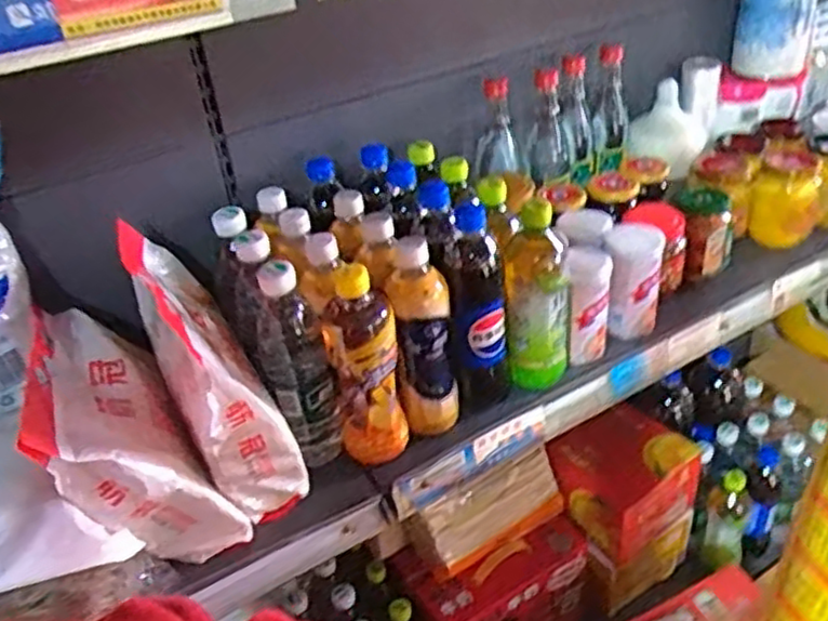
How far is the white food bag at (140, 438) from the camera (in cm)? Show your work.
Endpoints: (34, 311), (181, 561)
True size: about 26.5 cm
Size in pixels = sqrt((181 - 34)^2 + (561 - 311)^2) = 290 px
Focal length: about 740 px
Distance = focal length * true size / size in pixels = 740 * 26.5 / 290 = 67.6 cm
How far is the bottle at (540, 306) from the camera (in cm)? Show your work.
Endpoints: (532, 198), (541, 389)
True size: about 19.4 cm
Size in pixels = sqrt((541 - 532)^2 + (389 - 198)^2) = 191 px
Distance = focal length * true size / size in pixels = 740 * 19.4 / 191 = 75.2 cm
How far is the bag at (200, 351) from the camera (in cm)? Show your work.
Endpoints: (119, 218), (264, 522)
True size: about 31.5 cm
Size in pixels = sqrt((264 - 119)^2 + (522 - 218)^2) = 337 px
Distance = focal length * true size / size in pixels = 740 * 31.5 / 337 = 69.2 cm
